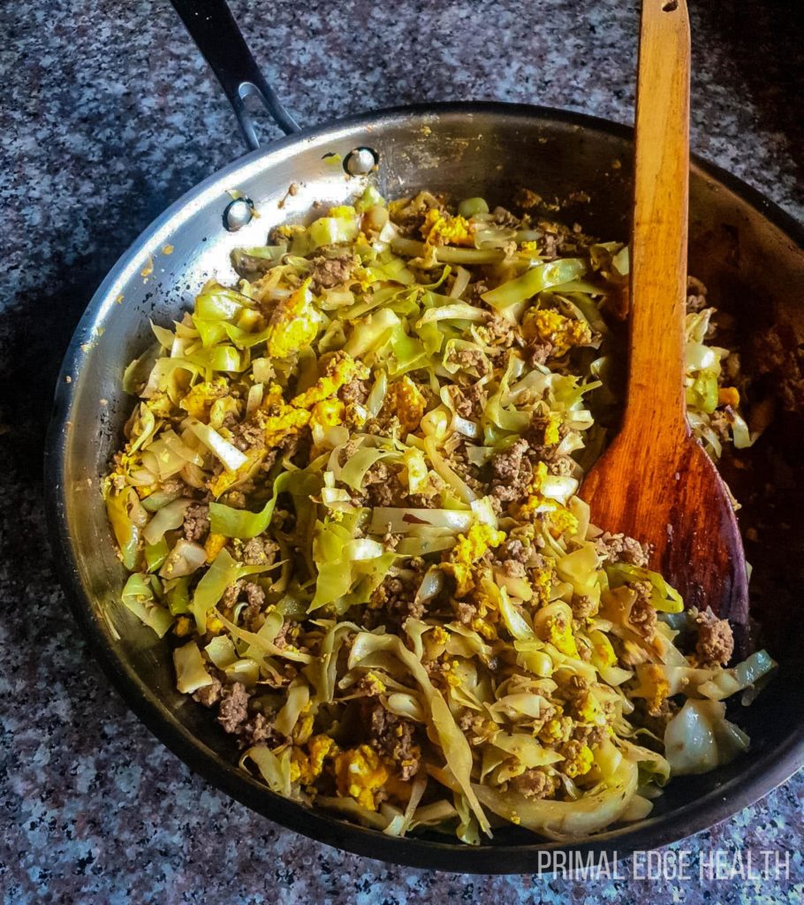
Question: For this image, determine the depth of the wooden spoon head located at (675, 518). [cm] Reply in plain English.
Answer: Roughly 40.1 centimetres from the viewpoint.

Question: I'd like to know the distance between the wooden spoon head located at (675, 518) and the scrambled egg piece located at (308, 402). [cm] Reply in plain English.
Answer: They're about 13.5 centimetres apart.

Question: Give me the range from the camera to the scrambled egg piece located at (308, 402). [cm] Reply in plain English.
Answer: Somewhere near 40.6 centimetres.

Question: How far is the surface at (253, 492) from where the picture was taken, in cm? Reply in plain English.
Answer: Maybe 40.7 centimetres.

Question: Can you tell how far the surface at (191, 492) is from the camera, in cm? Reply in plain English.
Answer: Close to 41.2 centimetres.

